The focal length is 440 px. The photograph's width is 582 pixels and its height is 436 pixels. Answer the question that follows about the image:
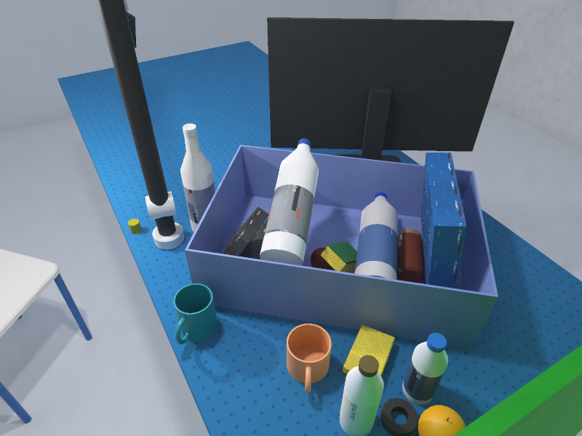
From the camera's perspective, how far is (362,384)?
68.5 centimetres

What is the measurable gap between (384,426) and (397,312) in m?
0.212

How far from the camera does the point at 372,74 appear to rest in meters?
1.167

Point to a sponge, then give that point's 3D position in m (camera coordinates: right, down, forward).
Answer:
(340, 256), at (0.108, 0.085, 0.964)

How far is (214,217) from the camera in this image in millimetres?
1035

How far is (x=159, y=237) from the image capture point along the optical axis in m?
1.106

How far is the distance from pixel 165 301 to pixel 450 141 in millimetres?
905

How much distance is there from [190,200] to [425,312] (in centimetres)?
60.4

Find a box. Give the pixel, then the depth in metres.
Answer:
[441, 221], 0.835 metres

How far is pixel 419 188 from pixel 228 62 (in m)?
1.230

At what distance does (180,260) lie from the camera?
1.097 m

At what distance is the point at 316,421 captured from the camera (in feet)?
2.633

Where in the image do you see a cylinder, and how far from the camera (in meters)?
(134, 226), 1.151 meters

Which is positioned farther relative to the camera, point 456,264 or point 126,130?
point 126,130

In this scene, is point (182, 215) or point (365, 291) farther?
point (182, 215)

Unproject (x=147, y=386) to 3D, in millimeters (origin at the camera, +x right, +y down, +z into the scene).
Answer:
(-584, 687, 1798)

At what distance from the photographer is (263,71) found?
194.2 cm

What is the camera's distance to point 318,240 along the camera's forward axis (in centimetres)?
114.9

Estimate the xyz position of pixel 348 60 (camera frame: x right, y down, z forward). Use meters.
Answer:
(0.148, -0.407, 1.144)

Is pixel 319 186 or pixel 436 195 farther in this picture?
pixel 319 186
